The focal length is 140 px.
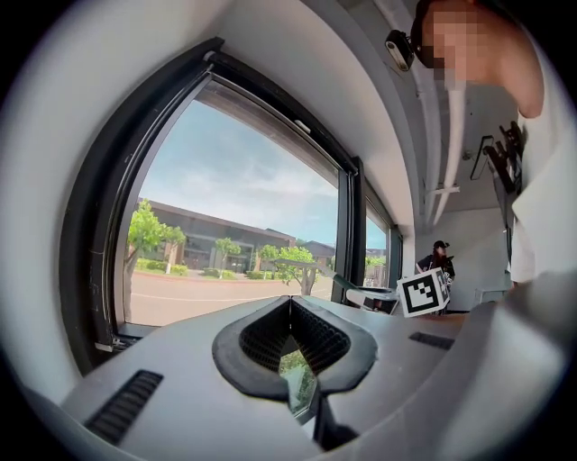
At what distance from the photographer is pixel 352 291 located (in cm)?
27.1

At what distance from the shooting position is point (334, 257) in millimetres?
690

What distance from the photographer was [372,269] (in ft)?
3.903

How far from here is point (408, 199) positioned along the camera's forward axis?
1.054 meters

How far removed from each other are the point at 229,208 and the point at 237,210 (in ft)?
0.082

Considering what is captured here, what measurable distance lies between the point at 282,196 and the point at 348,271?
467 mm

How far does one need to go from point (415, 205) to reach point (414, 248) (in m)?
1.561

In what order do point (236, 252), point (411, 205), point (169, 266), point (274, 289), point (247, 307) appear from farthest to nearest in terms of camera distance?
point (411, 205) > point (274, 289) > point (236, 252) > point (169, 266) > point (247, 307)

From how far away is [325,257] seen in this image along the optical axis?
64.0cm

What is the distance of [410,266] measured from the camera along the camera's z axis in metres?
2.202

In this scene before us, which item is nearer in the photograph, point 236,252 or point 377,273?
point 236,252

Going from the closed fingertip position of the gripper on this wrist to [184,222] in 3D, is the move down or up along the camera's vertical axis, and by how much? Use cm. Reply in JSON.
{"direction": "up", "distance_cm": 7.2}

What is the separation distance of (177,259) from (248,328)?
1.058 feet

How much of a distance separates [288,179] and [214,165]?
27.8cm

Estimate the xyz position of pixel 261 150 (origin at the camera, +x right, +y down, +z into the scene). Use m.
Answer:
(-0.097, -0.285, 0.439)

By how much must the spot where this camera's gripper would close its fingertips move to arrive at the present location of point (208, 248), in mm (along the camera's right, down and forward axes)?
(-219, -5, 216)

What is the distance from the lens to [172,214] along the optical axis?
26.6cm

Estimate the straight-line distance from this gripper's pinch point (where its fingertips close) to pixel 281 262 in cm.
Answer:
37.7

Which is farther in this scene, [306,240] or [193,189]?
[306,240]

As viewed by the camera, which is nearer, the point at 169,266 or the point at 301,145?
the point at 169,266

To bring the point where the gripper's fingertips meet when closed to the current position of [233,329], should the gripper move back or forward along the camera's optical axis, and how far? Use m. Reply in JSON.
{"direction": "back", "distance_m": 0.051}

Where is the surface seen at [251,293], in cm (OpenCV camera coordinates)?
(-11.6, 19.6, 39.5)

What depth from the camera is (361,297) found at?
0.244 m

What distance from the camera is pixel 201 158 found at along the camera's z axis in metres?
0.310

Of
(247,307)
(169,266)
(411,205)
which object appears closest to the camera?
(247,307)

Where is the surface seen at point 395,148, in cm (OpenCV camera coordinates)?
(59.8, -46.6, 58.1)

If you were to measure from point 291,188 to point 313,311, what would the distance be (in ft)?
1.619
